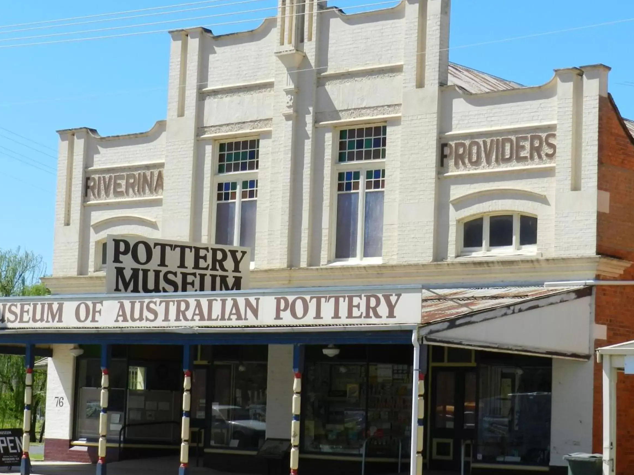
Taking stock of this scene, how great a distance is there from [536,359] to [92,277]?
38.1 ft

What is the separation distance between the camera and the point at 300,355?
19.7 m

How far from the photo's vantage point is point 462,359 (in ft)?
74.8

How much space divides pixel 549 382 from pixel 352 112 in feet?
23.5

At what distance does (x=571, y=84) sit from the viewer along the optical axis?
845 inches

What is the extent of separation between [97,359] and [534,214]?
1197 cm

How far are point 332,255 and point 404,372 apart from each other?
313 centimetres

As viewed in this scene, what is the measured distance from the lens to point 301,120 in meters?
25.1

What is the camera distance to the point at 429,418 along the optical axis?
23.4 meters

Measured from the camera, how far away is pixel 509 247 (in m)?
22.2

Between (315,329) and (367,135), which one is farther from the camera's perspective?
(367,135)

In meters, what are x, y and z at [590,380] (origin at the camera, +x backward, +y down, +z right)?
(-20.55, 2.56, 4.87)

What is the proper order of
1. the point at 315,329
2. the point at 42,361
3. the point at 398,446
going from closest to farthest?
the point at 315,329
the point at 398,446
the point at 42,361

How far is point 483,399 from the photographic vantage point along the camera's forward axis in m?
21.7

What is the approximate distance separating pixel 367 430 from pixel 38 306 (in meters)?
7.06

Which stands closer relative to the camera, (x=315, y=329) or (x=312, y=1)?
(x=315, y=329)

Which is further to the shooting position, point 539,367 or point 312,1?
point 312,1

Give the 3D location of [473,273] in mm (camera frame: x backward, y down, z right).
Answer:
(-22132, 695, 3011)

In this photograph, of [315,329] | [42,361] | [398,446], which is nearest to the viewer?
[315,329]

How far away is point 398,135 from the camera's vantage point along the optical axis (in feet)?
78.0

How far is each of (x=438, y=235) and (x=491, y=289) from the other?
1870 mm

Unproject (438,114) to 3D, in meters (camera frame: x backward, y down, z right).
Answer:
(-23.16, -2.48, 2.43)

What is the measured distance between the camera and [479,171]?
73.7ft
